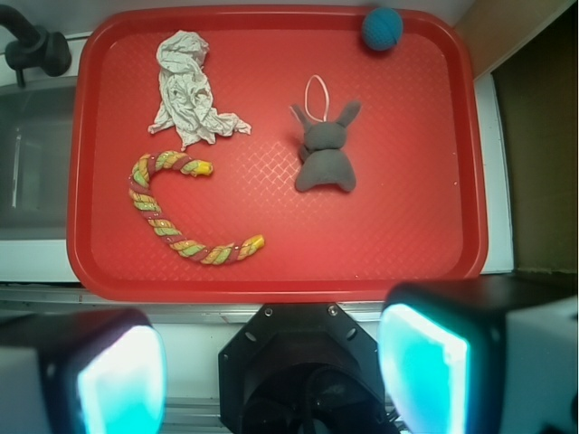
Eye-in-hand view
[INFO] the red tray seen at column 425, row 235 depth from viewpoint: 29.8cm
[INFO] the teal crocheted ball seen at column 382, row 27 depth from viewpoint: 28.6cm
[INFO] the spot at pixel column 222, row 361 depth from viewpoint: 28.1cm
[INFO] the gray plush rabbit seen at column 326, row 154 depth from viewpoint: 26.9cm
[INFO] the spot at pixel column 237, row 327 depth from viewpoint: 29.4cm
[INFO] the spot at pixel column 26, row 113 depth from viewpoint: 31.3cm
